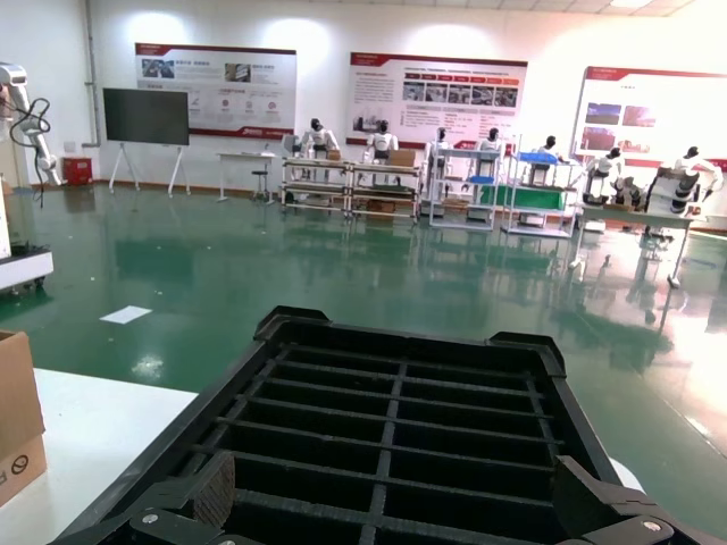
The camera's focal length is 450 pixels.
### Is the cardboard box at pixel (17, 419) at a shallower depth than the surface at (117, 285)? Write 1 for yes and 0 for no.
1

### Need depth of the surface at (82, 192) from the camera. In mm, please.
Approx. 6197 mm.

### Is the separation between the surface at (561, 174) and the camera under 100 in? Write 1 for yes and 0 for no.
0

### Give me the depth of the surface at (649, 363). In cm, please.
Approx. 250.3 cm.

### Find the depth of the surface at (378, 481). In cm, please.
Approx. 32.8 cm.

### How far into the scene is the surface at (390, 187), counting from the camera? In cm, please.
Approx. 582.6 cm.

